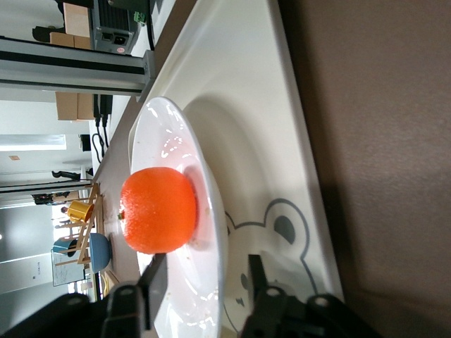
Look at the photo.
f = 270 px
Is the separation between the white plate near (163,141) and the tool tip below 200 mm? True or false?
True.

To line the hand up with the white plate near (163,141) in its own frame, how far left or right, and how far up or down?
Left 48 mm, up 76 mm.

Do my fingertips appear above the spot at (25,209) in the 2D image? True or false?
False.

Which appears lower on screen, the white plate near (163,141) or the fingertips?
The fingertips.

